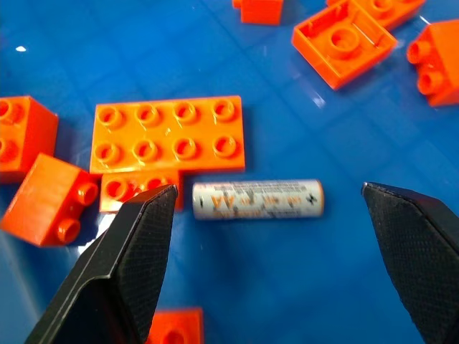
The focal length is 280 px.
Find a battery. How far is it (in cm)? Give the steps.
Pixel: (258, 198)
Edges: (192, 201), (323, 198)
Size in the image = sqrt((323 - 192)^2 + (201 - 198)^2) = 131 px
Real size ≈ 5.0 cm
Depth = focal length * real size / size in the image = 280 * 5.0 / 131 = 10.7 cm
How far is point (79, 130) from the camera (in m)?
0.13
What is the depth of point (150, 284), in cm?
7.3
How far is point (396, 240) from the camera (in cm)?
8.1
